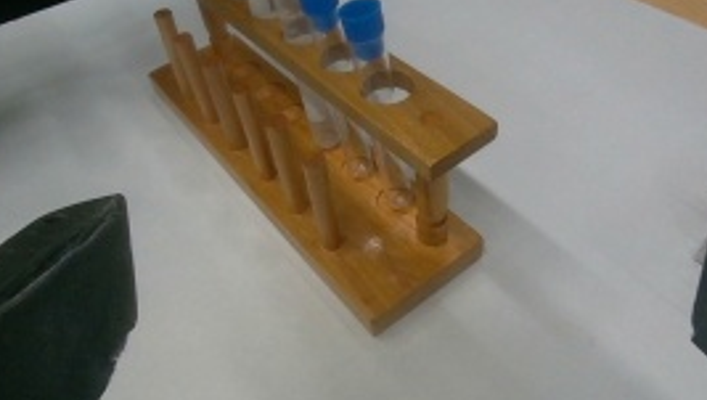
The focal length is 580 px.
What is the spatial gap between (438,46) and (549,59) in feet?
0.246

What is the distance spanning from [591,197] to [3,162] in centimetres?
34.7

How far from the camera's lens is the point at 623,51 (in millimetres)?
378

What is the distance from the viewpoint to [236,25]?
29.0 cm

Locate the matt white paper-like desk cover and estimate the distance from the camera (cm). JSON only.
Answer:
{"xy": [589, 186], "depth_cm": 30.3}

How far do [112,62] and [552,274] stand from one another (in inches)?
13.33

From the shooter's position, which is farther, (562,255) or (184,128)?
(184,128)

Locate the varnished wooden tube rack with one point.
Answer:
(324, 152)

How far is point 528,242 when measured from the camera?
0.284 m

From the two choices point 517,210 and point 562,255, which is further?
point 517,210

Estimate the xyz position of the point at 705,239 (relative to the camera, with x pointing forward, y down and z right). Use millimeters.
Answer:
(270, 19, 166)

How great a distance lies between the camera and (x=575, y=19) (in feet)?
1.338

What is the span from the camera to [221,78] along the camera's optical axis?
289 millimetres

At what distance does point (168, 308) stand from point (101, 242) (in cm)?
20.9

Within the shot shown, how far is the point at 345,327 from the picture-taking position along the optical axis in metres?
0.261

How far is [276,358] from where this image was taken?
0.254 meters

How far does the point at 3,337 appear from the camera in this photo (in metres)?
0.060

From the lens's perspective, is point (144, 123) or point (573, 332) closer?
point (573, 332)

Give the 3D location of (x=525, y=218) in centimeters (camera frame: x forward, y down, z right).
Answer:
(29.4, 0.9, 8.8)
